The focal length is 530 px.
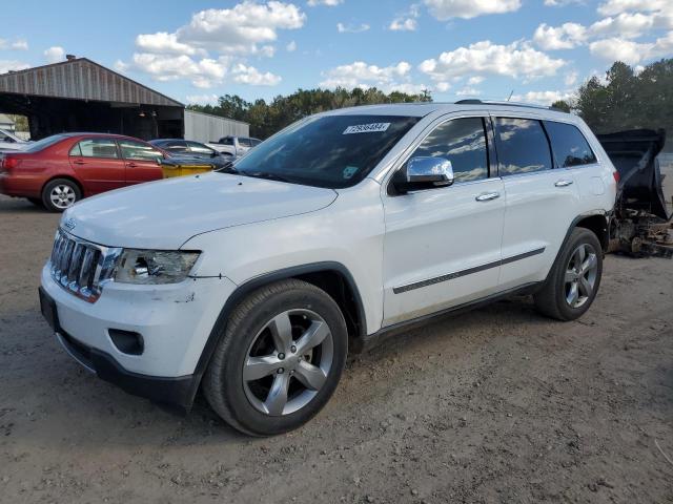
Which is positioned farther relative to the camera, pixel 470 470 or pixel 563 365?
pixel 563 365

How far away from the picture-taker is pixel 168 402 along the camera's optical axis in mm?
2463

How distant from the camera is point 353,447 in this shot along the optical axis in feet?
8.94

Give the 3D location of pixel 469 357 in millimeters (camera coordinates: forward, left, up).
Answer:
(3867, -979, -778)

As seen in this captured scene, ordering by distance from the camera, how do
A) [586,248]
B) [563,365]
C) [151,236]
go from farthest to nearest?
[586,248] > [563,365] > [151,236]

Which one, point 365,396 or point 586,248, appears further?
point 586,248

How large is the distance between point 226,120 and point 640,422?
132 ft

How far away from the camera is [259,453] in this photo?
267 cm

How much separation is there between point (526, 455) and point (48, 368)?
298 cm

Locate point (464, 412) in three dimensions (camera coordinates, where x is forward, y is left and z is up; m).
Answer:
(3.10, -0.75, -0.95)

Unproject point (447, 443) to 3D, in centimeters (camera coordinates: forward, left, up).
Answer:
(278, -59, -101)

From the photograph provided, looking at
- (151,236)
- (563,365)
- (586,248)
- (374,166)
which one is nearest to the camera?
(151,236)

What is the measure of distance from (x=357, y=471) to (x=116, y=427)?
1335 mm

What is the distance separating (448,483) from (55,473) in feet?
6.06

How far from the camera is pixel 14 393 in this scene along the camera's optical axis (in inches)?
124

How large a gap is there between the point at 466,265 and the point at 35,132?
41.6 m

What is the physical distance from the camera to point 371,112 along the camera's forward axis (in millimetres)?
3775

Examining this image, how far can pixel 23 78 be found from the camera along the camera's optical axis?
27984mm

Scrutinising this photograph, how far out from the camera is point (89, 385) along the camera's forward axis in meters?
3.26

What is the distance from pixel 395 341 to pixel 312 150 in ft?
5.29

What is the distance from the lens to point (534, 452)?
271cm

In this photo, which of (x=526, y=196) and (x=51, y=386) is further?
(x=526, y=196)

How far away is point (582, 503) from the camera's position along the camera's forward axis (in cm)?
234
